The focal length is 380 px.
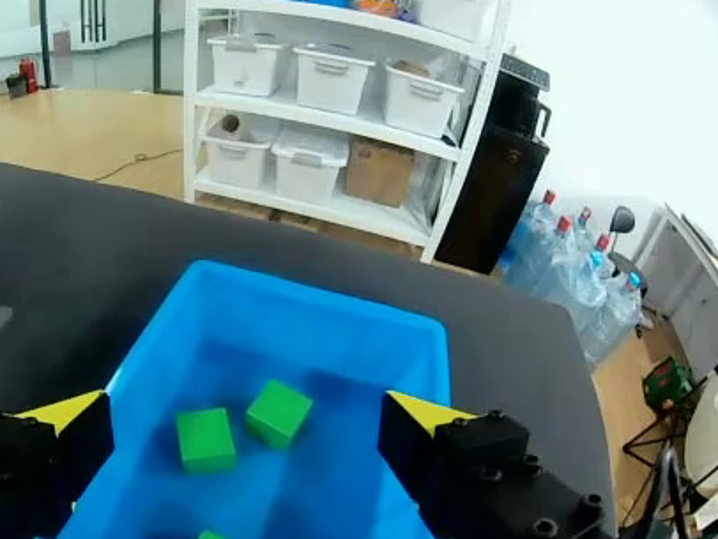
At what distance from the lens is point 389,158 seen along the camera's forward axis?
1496mm

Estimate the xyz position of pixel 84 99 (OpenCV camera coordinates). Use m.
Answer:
(-2.334, -1.567, 2.403)

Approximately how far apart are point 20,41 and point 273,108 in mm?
3504

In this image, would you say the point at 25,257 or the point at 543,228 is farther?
the point at 543,228

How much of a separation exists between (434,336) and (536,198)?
1.688 metres

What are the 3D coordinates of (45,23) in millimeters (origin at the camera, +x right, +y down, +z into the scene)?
(-2764, -2447, 2013)

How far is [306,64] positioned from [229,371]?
1.239 m

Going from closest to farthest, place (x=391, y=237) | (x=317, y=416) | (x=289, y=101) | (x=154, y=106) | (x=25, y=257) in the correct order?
(x=317, y=416) → (x=25, y=257) → (x=289, y=101) → (x=391, y=237) → (x=154, y=106)

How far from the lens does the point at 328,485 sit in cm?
20.3

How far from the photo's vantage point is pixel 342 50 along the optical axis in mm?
1348

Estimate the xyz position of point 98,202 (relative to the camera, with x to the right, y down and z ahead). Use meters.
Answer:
(-0.297, -0.081, 0.351)

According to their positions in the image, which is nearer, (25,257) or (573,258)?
(25,257)

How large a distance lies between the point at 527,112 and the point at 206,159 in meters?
1.438

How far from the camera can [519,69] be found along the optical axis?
4.460 ft

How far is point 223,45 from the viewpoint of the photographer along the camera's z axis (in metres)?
1.157

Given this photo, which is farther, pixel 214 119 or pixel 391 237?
pixel 391 237

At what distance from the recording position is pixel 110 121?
6.962ft

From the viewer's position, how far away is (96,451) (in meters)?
0.082

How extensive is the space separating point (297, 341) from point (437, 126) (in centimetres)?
123.6

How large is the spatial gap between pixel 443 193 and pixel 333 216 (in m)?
0.471

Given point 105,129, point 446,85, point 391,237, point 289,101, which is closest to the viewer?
point 446,85

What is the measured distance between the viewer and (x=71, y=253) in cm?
28.4

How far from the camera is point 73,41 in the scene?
2.252m
